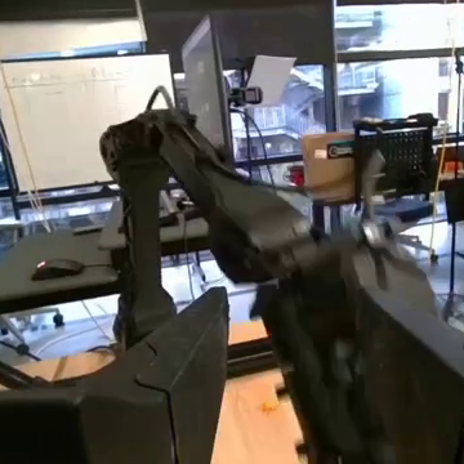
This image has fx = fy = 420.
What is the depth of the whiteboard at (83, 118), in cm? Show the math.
True size ~ 86.7 cm
Opposite edges: (80, 58), (87, 183)
Apparent size = sqrt((87 - 80)**2 + (183 - 58)**2) = 125 px
Distance = focal length * true size / apparent size = 420 * 86.7 / 125 = 291.3 cm
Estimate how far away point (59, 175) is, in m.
2.973
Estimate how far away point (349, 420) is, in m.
0.275
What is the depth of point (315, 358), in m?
0.279
